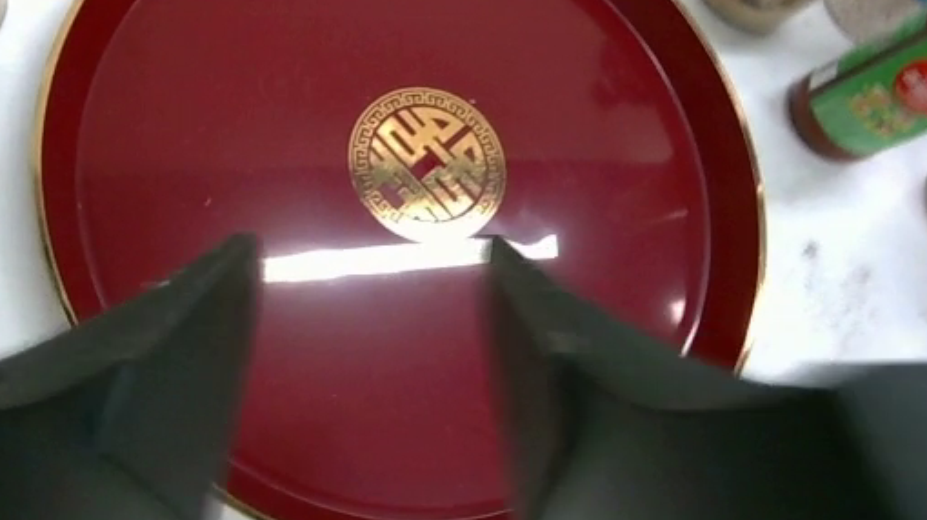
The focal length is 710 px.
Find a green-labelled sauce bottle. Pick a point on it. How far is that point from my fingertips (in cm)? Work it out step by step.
Where the fingertips would meet: pixel (365, 251), depth ≈ 14.9 cm
Green-labelled sauce bottle: pixel (913, 80), depth ≈ 31.3 cm
Ahead = object depth − fingertip depth = 31.3 − 14.9 = 16.4 cm
Right of the fingertips ≈ 24.0 cm
Down from the fingertips ≈ -5.7 cm
Distance = √(ahead² + right² + down²) = √(16.4² + 24.0² + (-5.7)²) = 29.6 cm
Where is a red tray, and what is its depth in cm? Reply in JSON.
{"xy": [375, 60], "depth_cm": 31.4}
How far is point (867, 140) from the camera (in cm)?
34.6
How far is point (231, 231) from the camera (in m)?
0.273
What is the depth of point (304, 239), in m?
0.279
